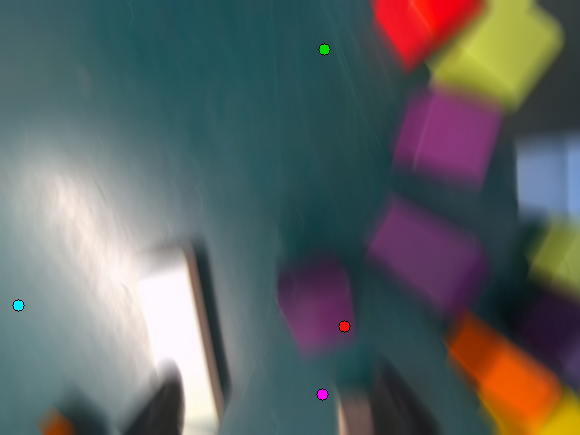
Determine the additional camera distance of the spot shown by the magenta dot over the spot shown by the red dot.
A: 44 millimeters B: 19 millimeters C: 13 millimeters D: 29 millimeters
D

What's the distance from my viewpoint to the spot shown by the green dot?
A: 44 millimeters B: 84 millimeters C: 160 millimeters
C

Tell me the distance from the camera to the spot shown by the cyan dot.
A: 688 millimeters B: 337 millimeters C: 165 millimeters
C

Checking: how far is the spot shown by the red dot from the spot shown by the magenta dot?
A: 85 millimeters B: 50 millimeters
B

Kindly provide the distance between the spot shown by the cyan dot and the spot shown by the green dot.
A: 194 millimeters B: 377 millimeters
A

